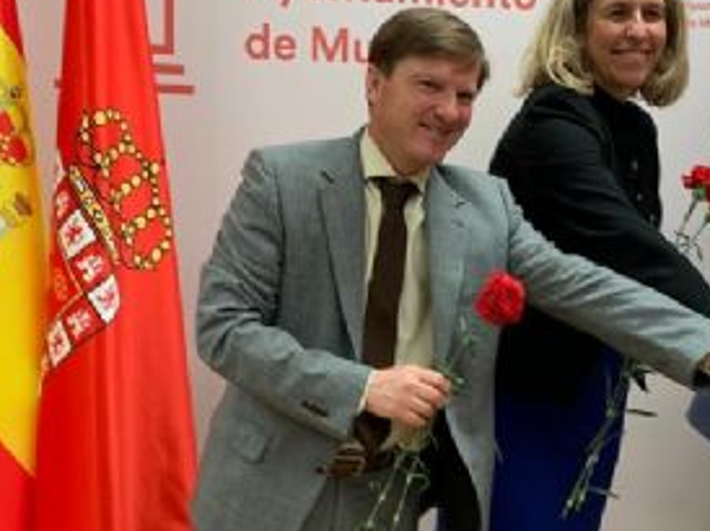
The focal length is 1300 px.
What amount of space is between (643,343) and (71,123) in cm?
123

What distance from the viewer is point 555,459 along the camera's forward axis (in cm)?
240

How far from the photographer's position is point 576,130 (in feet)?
7.67

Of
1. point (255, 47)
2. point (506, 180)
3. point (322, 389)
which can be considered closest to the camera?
point (322, 389)

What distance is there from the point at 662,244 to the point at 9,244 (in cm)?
128

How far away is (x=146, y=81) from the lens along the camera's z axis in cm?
267

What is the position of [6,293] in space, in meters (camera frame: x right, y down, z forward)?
(-0.69, 0.06, 2.64)

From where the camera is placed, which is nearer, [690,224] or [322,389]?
[322,389]

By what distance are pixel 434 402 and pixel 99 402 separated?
90 cm

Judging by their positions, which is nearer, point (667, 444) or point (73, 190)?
point (73, 190)

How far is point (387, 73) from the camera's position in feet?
7.04

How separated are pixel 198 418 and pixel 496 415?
34.5 inches

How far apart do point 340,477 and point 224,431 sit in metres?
0.22

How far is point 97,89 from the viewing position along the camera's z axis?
2.64m

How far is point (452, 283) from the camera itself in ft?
7.07

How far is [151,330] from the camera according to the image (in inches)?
104

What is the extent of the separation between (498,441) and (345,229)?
1.81 feet

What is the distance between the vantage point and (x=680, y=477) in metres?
3.17

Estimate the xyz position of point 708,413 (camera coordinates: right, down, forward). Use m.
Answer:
(0.77, 0.32, 2.77)

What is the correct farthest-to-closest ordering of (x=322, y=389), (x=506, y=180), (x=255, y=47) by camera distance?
(x=255, y=47), (x=506, y=180), (x=322, y=389)

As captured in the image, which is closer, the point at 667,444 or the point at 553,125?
the point at 553,125

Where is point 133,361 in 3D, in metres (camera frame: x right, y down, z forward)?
(-0.44, 0.19, 2.62)

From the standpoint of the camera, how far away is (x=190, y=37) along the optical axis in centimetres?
300
